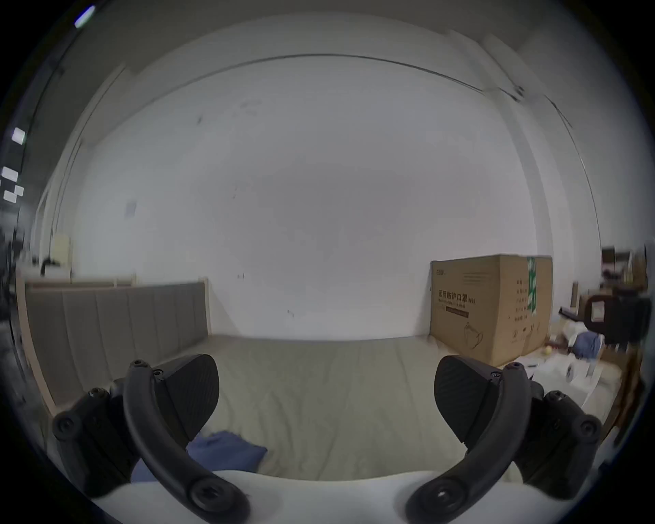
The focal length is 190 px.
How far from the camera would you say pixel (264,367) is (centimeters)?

83

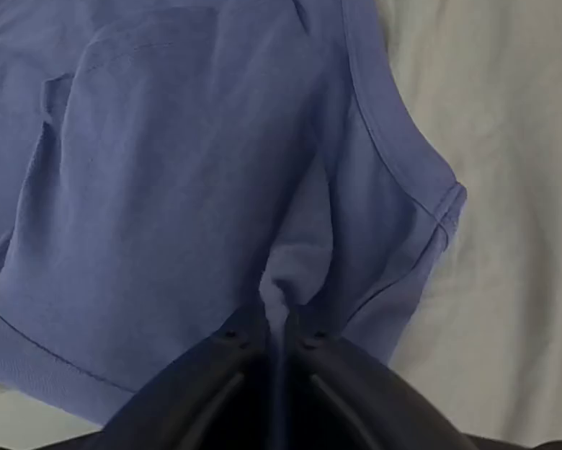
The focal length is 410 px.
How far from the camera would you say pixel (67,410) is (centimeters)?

17

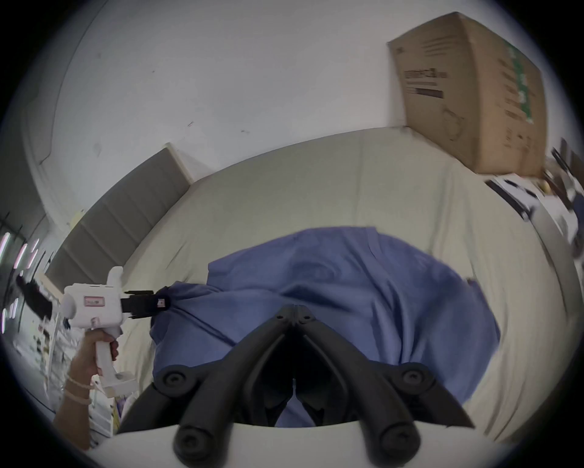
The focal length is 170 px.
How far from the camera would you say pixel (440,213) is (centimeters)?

26

